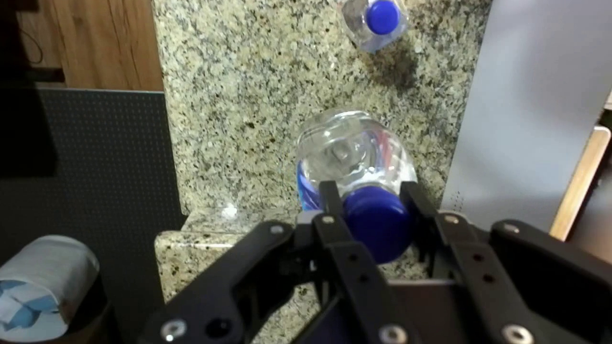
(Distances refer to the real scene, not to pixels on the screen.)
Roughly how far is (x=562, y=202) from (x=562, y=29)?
0.160 metres

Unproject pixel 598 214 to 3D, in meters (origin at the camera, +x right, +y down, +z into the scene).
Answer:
(0.380, 0.055, 0.460)

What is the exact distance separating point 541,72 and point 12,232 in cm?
213.0

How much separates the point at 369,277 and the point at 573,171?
0.977 feet

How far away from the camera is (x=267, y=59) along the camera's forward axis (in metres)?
0.508

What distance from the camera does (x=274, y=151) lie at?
1.879ft

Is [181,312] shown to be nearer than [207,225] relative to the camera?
Yes

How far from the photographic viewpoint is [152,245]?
66.63 inches

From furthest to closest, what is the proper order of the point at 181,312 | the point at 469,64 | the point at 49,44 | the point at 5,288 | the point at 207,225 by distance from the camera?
the point at 5,288 → the point at 49,44 → the point at 207,225 → the point at 469,64 → the point at 181,312

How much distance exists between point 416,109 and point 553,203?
10.18 inches

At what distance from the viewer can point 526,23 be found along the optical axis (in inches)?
15.29

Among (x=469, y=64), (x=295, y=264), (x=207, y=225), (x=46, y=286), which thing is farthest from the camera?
(x=46, y=286)

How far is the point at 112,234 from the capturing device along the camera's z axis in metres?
1.665

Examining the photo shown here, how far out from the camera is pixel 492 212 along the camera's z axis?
436 millimetres

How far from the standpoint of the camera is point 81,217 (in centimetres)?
162.6

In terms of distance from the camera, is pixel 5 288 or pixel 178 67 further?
pixel 5 288

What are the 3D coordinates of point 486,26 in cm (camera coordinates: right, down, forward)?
(24.7, -20.2, 48.5)

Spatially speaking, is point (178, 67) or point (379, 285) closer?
point (379, 285)

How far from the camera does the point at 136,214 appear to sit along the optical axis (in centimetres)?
161.5

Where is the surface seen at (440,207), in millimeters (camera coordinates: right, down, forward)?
(230, 61, 613)

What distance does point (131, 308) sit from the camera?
188.5cm

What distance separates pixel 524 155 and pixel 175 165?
501mm

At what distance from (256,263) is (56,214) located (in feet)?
6.257
